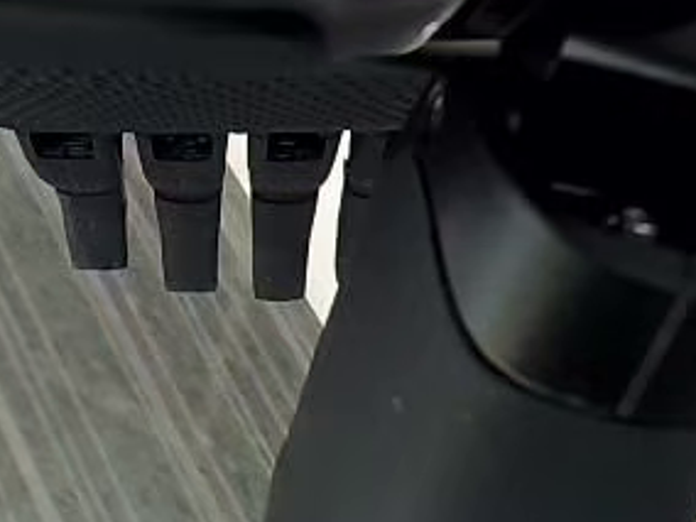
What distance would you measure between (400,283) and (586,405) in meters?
0.018

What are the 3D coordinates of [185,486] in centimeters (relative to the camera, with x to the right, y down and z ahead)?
(-12.2, 16.9, 54.1)

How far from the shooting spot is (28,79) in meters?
0.073

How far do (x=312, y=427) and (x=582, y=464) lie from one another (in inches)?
1.10

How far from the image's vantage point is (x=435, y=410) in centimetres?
6.6

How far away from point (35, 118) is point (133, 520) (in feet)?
1.679

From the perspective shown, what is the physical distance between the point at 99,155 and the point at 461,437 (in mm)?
85

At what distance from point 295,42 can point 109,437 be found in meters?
0.533

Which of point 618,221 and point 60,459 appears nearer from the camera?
point 618,221

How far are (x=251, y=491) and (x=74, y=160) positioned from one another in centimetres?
46.2

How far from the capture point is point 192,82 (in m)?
0.072

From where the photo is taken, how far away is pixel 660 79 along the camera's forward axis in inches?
2.28

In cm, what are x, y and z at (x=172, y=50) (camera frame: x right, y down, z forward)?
(-1.5, -1.8, 6.1)

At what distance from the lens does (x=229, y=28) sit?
5.9 centimetres

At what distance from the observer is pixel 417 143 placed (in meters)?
0.066

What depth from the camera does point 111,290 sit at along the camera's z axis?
560 millimetres

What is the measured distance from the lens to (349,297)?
7.4cm

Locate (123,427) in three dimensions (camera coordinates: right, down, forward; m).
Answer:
(-0.170, 0.127, 0.543)

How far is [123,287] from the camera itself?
56.2 centimetres
